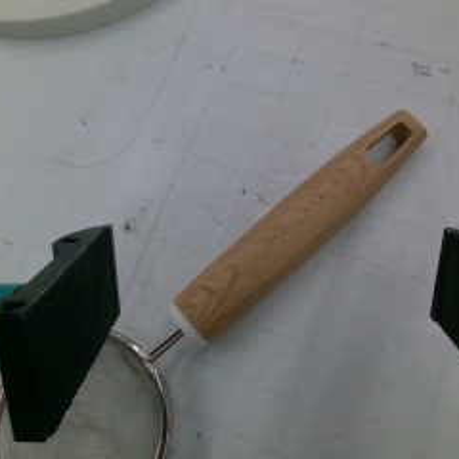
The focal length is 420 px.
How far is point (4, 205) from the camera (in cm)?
18.9
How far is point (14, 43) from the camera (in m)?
0.22
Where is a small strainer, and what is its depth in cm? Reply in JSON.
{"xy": [115, 425], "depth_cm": 15.7}
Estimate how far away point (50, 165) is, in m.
0.19
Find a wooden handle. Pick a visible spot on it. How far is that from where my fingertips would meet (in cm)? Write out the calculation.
Where the fingertips would meet: at (270, 257), depth: about 11.4 cm
Wooden handle: at (314, 211), depth: about 15.4 cm
Forward = object depth - fingertip depth = 15.4 - 11.4 = 4.0 cm
Right of the fingertips: about 2.0 cm
Down from the fingertips: about -1.4 cm
Distance = sqrt(forward^2 + right^2 + down^2) = sqrt(4.0^2 + 2.0^2 + (-1.4)^2) = 4.7 cm
